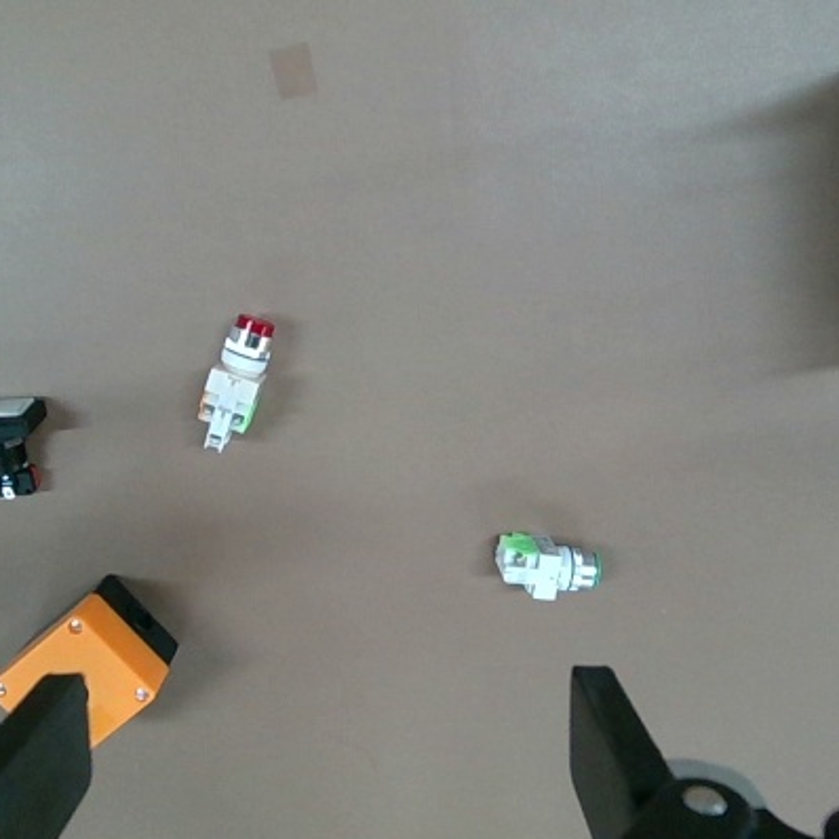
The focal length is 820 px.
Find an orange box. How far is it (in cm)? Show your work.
Position in the image: (110, 639)
Opposite edges: (46, 628), (129, 720)
Size in the image = sqrt((129 - 46)^2 + (720 - 628)^2) = 124 px
Actual size: about 7.5 cm
Depth = focal length * actual size / size in the image = 820 * 7.5 / 124 = 49.6 cm
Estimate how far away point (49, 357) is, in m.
0.518
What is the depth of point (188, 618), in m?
0.552
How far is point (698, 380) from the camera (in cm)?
52.4
